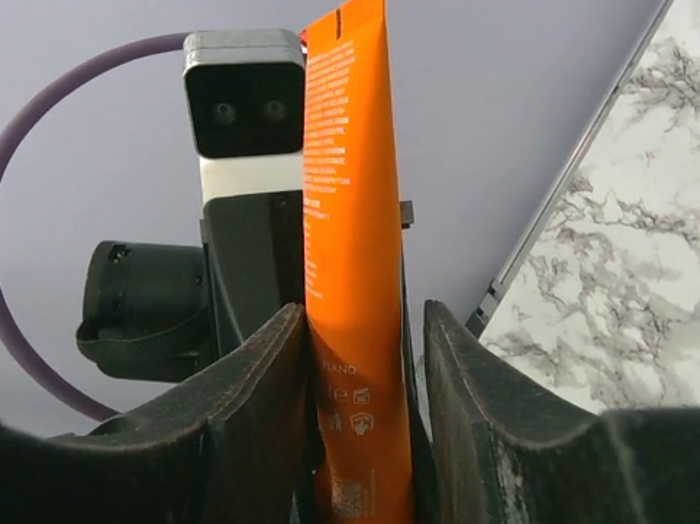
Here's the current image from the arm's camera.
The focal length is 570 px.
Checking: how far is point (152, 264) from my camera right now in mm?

277 millimeters

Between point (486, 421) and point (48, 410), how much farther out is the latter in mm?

615 millimeters

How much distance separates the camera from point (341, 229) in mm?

124 millimeters

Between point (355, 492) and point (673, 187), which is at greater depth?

Point (673, 187)

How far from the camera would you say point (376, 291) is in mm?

126 millimeters

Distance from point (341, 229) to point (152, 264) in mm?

179 millimeters

